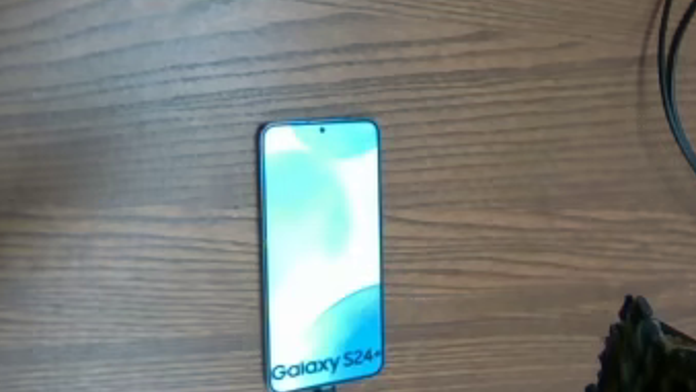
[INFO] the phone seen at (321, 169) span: 157 mm.
